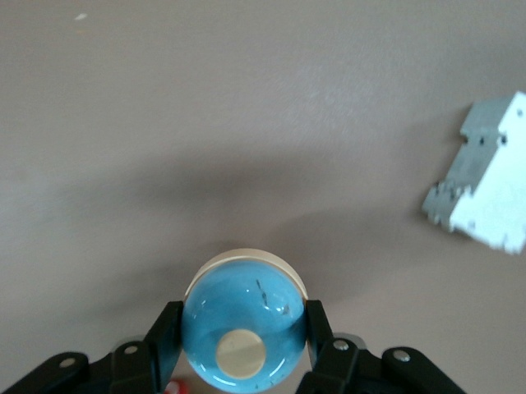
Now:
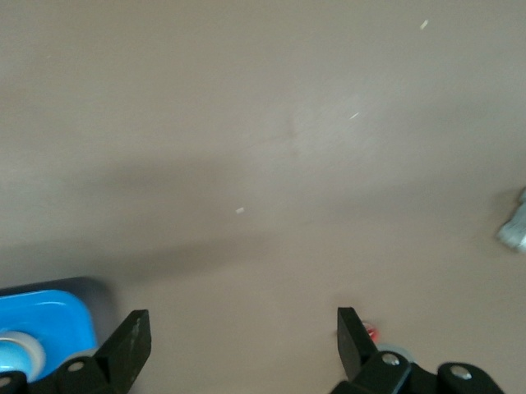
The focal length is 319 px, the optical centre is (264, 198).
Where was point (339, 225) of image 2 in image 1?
[103, 218]
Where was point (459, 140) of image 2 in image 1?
[306, 28]
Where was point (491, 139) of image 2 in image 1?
[377, 14]
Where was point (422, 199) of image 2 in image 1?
[247, 155]
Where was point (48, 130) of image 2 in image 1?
out of view
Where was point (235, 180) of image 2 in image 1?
out of view
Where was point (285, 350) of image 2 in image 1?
out of view
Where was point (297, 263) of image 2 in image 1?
[48, 288]
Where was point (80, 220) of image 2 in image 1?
out of view
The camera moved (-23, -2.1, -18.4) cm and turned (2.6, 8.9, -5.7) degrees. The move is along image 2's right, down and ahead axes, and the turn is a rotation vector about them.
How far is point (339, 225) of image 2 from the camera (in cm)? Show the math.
Match in image 1: (103, 218)
Lens distortion: small
With the camera's turn undone = (103, 218) rotated by (-2.6, -8.9, 5.7) degrees = (32, 215)
Parallax in x = 32 − 339 = -307 px
Pixels from centre = 32 − 264 = -232 px
Depth = (focal length × move right − pixels from centre × move ahead) / parallax = (319 × (-23) − (-232) × (-18.4)) / (-307) = (-7337 − 4268.8) / (-307) = -11605.8 / (-307) = 37.8 cm
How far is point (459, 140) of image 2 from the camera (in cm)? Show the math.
Match in image 1: (306, 28)
Lens distortion: small
With the camera's turn undone = (306, 28) rotated by (-2.6, -8.9, 5.7) degrees = (271, 50)
Parallax in x = 271 − 459 = -188 px
Pixels from centre = 271 − 264 = 7 px
Depth = (focal length × move right − pixels from centre × move ahead) / parallax = (319 × (-23) − 7 × (-18.4)) / (-188) = (-7337 − (-128.8)) / (-188) = -7208.2 / (-188) = 38.3 cm
